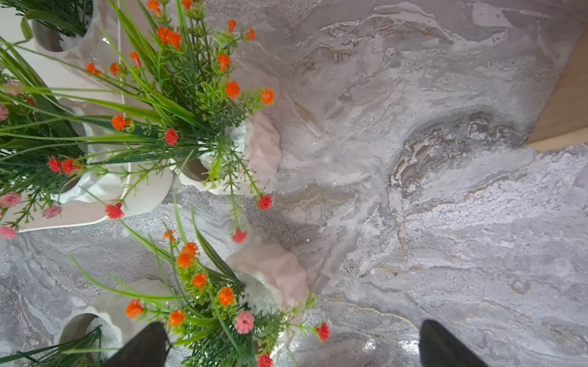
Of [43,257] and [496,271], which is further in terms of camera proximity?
[43,257]

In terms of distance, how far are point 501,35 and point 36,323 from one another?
0.635 metres

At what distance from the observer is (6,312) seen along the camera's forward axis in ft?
1.185

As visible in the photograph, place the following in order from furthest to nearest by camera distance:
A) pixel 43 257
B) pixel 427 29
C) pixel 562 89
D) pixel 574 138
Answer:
pixel 43 257, pixel 427 29, pixel 562 89, pixel 574 138

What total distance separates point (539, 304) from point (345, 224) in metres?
0.176

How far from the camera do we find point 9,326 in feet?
1.178

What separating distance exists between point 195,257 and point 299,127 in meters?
0.182

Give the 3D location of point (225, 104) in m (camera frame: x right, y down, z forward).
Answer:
(-0.045, -0.048, 0.170)

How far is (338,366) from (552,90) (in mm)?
311

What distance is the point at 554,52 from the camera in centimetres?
23.8

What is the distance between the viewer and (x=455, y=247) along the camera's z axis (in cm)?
24.7

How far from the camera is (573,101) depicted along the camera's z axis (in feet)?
0.666

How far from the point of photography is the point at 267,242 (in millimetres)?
286

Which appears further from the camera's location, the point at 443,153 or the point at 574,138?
the point at 443,153

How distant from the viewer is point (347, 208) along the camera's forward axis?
0.270 meters

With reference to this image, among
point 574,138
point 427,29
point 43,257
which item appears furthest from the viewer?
point 43,257

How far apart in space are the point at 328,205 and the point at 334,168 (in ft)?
0.120

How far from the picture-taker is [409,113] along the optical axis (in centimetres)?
26.1

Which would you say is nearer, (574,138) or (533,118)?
(574,138)

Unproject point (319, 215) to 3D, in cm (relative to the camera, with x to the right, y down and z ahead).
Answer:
(2.6, 3.2, 27.5)

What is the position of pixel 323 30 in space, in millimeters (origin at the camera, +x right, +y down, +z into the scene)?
(31, -153, 284)

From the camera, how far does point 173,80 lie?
0.573 ft

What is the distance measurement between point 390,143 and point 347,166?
4.6cm
